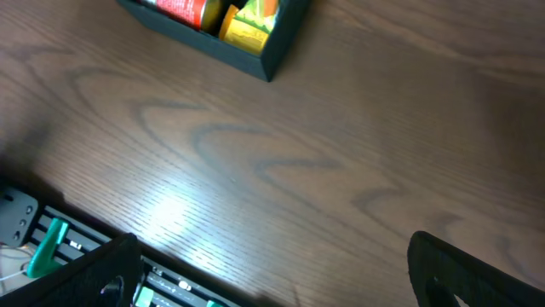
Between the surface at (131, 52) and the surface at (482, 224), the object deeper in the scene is the surface at (131, 52).
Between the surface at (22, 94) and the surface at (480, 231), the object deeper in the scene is the surface at (22, 94).
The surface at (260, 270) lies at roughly 356 mm from the camera.
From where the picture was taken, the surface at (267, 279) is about 354 mm away.
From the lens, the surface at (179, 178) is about 375 mm away.
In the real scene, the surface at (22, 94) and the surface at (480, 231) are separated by 655 mm, point to point.
